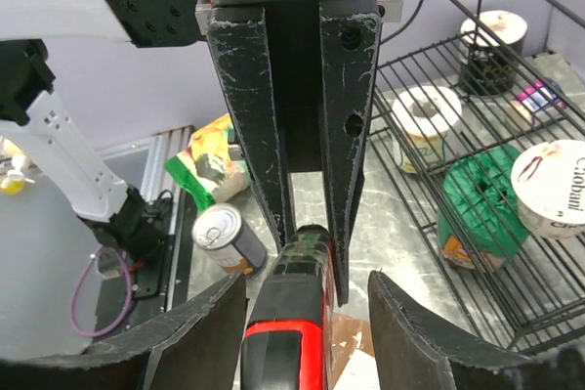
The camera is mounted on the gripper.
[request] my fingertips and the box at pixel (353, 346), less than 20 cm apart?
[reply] No
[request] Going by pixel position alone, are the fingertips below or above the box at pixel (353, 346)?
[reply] Above
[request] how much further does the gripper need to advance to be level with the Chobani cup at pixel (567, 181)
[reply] 18.3 cm
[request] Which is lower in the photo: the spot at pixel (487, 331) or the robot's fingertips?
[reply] The spot at pixel (487, 331)
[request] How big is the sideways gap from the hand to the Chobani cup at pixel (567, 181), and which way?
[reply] 23.4 cm to the right
